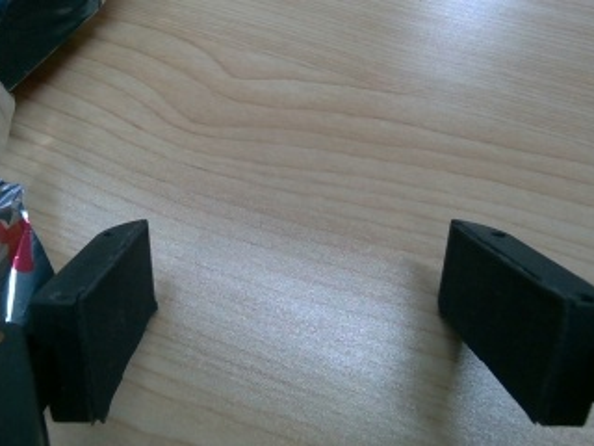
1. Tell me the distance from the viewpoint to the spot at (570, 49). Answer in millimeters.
160 mm
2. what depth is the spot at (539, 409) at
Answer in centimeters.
6.9 cm
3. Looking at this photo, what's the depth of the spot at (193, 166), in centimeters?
12.3 cm
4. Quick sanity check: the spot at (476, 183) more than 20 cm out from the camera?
no
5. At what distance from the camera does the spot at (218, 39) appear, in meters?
0.153 m
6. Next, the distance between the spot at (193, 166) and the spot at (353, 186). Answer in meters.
0.049 m
